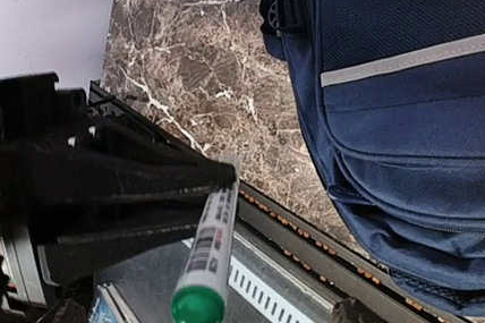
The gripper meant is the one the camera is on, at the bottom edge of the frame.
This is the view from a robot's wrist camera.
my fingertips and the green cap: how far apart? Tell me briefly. I estimate 2.7 cm.
